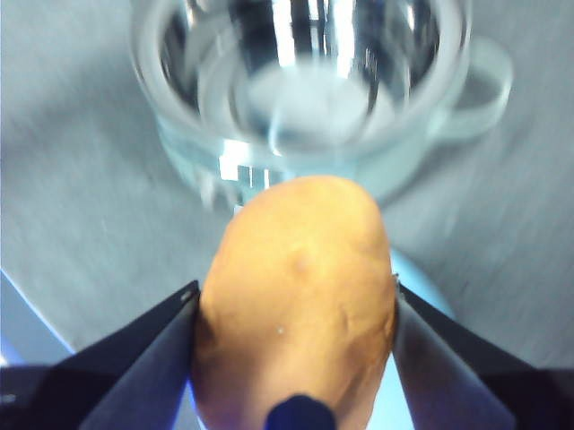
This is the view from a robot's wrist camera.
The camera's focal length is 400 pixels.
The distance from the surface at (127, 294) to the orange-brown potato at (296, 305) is 11.9 inches.
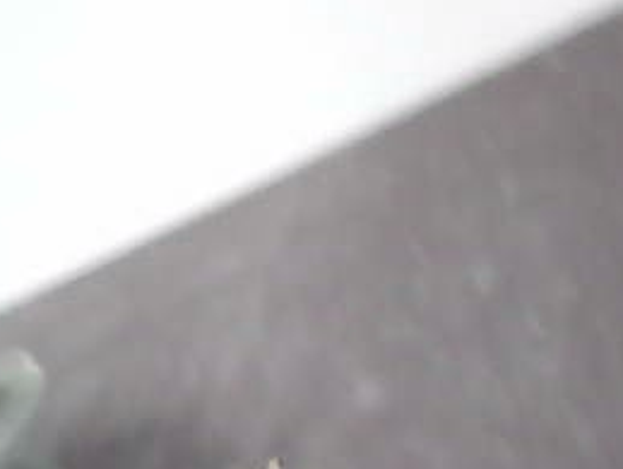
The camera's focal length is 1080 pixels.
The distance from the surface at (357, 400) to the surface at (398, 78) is 13.2 inches.
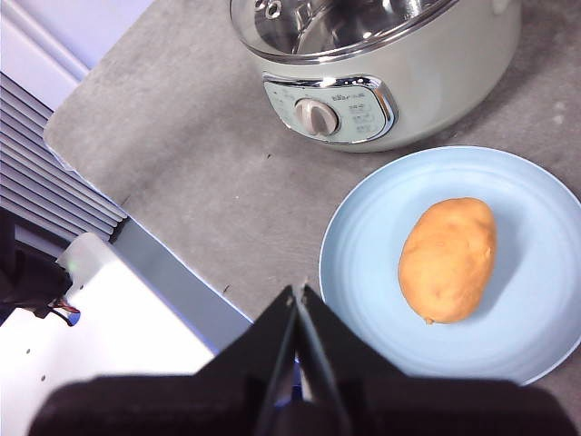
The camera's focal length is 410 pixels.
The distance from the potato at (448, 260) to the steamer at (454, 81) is 5.8 inches.
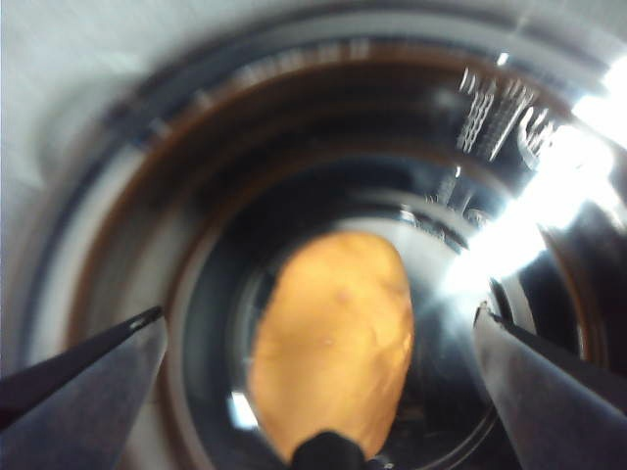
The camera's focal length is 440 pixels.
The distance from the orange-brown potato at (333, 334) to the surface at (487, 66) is 4.5 inches.
